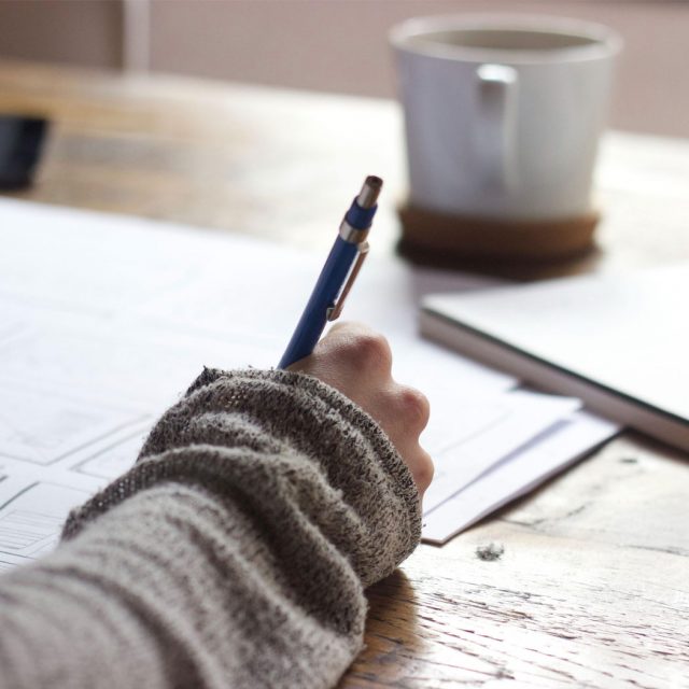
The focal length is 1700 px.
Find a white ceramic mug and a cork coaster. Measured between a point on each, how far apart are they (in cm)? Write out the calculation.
White ceramic mug: at (504, 112), depth ≈ 77.4 cm
Cork coaster: at (493, 237), depth ≈ 81.3 cm
Offset in the image plane ≈ 5.5 cm
Depth offset = 81.3 - 77.4 = 3.9 cm
Distance = √(offset in the image plane² + depth offset²) = √(5.5² + 3.9²) = 6.7 cm
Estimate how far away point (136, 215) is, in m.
0.879
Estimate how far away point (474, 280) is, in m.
0.786
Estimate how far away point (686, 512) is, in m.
0.551
